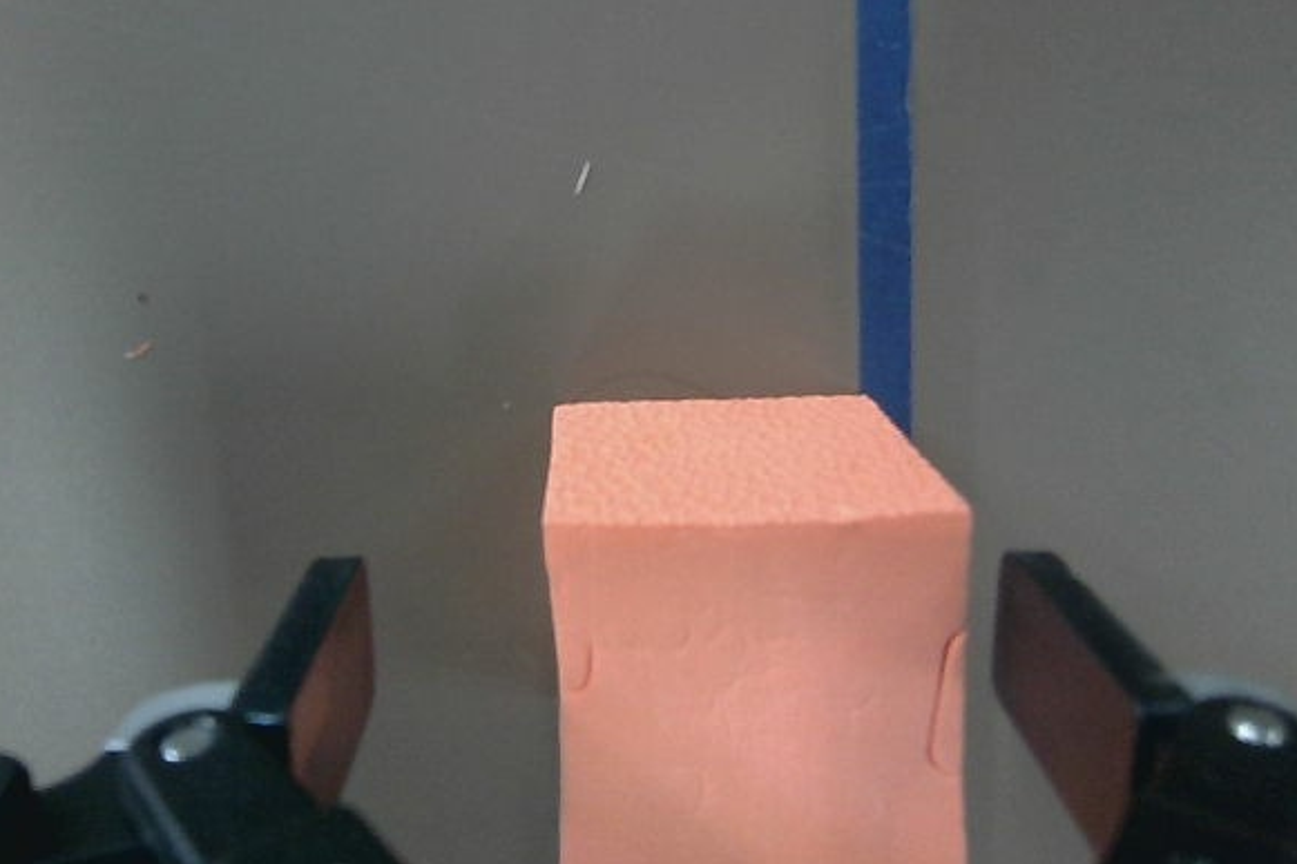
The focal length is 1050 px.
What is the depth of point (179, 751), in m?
0.10
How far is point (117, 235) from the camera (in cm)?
18.9
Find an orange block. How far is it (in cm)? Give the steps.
Position in the image: (757, 557)
Edge pixels: (556, 631), (961, 631)
Size in the image = 961 − 556 = 405 px
Physical size ≈ 5.5 cm
Depth = focal length × physical size ÷ size in the image = 1050 × 5.5 ÷ 405 = 14.3 cm
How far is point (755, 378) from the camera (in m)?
0.20
